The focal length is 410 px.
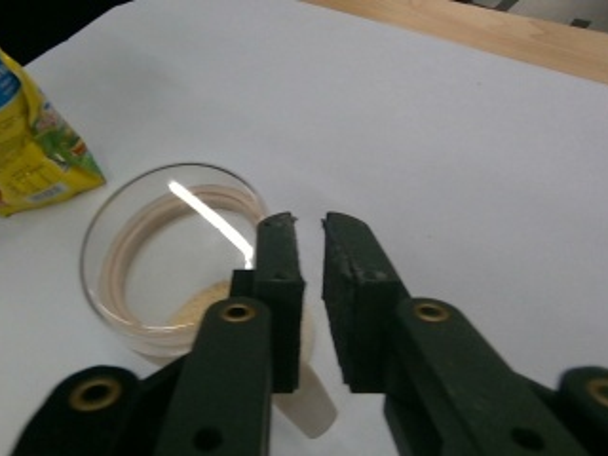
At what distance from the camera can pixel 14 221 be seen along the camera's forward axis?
330 mm

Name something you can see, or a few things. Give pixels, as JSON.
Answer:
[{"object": "little tan powder", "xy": [202, 308]}]

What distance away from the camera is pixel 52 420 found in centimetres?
4.9

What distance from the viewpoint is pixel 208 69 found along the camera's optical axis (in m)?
0.408

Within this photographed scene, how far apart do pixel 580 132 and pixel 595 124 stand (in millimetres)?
11

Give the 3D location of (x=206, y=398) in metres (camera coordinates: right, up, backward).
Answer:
(-0.013, -0.022, -0.053)

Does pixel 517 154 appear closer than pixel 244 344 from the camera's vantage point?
No

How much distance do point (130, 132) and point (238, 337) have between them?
0.357 m

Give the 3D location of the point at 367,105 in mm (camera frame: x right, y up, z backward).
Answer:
(50, 97, -331)

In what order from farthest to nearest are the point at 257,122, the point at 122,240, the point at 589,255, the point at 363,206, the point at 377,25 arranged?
the point at 377,25 > the point at 257,122 > the point at 363,206 > the point at 589,255 > the point at 122,240

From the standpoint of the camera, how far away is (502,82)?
1.040 feet

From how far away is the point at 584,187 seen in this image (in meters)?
0.253

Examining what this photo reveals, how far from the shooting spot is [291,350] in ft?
0.265

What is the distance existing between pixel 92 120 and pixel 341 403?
0.353 meters

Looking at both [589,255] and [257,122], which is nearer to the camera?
[589,255]

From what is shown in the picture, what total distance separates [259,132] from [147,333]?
22.5 centimetres

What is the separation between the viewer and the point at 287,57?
15.46 inches

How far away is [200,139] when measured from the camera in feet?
1.132
